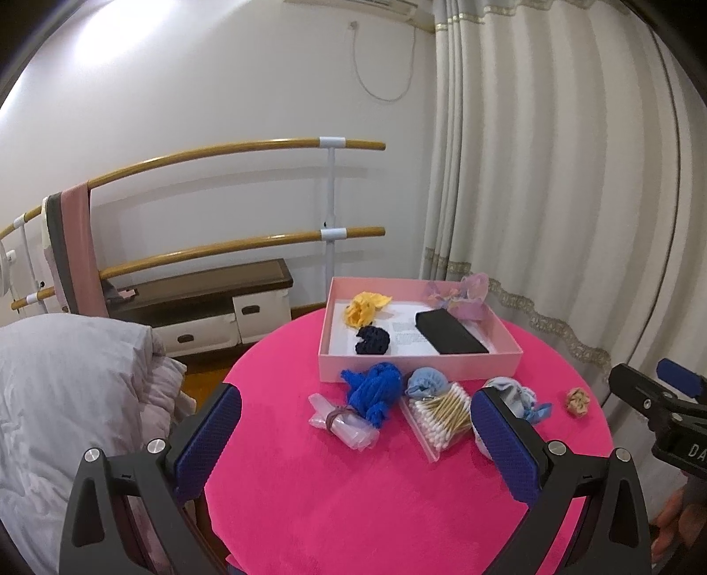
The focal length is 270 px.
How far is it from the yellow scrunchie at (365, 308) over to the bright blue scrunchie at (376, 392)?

21.3 cm.

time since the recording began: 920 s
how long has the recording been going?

920 seconds

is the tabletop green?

no, it's bright pink

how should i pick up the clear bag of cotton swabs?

grip the bag gently and keep it level so the swabs don't spill or bend.

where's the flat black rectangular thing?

it's inside the pink box on the round table.

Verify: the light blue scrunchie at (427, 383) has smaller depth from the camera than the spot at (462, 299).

Yes.

